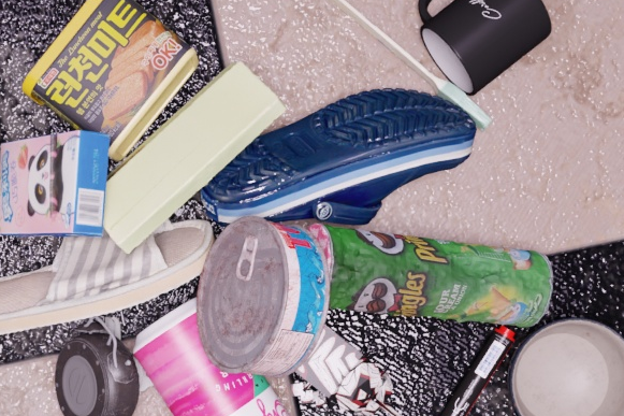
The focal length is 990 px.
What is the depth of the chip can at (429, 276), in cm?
85.5
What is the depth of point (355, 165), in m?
0.842
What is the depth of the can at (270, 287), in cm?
81.4
